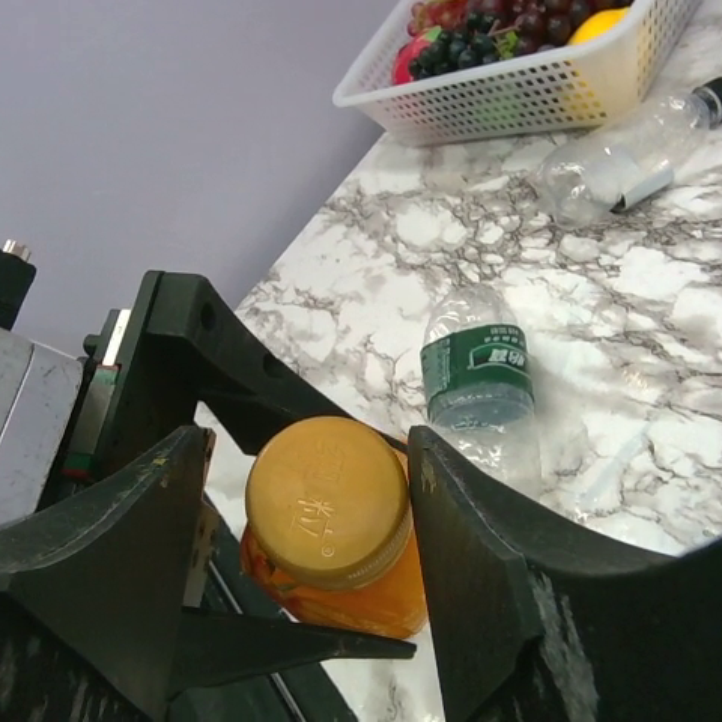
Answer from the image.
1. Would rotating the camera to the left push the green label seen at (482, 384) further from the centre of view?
Yes
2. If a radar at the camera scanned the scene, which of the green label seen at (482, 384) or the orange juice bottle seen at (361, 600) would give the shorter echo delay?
The orange juice bottle
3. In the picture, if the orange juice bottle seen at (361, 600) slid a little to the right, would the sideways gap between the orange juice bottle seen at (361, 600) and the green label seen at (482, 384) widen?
No
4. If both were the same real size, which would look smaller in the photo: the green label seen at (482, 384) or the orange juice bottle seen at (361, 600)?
The green label
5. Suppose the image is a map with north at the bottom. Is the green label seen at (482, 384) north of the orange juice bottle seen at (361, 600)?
No
